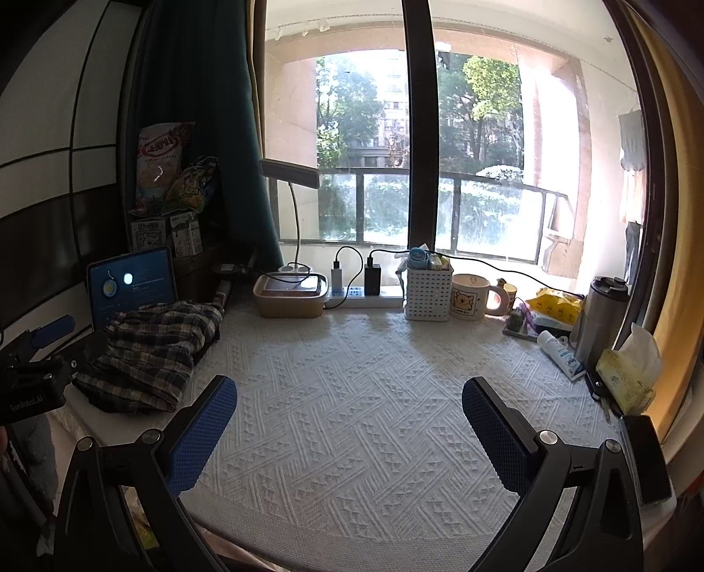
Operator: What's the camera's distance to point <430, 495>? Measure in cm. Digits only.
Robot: 22.1
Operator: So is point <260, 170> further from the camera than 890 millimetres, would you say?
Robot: No.
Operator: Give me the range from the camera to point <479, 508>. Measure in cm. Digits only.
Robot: 19.3
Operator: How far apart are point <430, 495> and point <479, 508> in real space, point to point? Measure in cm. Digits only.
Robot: 5.8
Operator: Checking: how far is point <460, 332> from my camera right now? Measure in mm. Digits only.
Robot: 518
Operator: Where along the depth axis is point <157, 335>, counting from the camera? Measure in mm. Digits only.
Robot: 370
